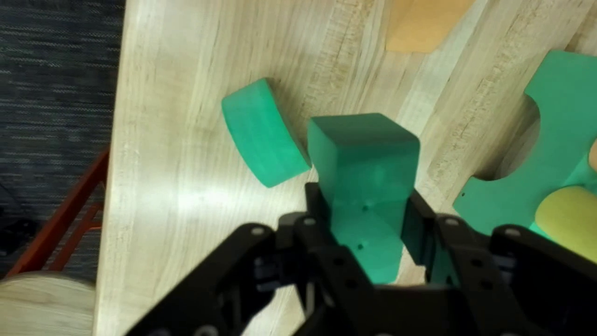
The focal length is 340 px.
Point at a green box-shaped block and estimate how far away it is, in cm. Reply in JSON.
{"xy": [373, 163], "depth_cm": 13.6}
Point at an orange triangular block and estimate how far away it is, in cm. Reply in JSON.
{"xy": [422, 25], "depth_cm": 22.8}
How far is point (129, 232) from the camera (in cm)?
29.8
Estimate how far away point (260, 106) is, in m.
0.231
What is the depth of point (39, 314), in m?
0.694
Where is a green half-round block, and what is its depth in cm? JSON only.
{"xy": [266, 133], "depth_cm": 23.1}
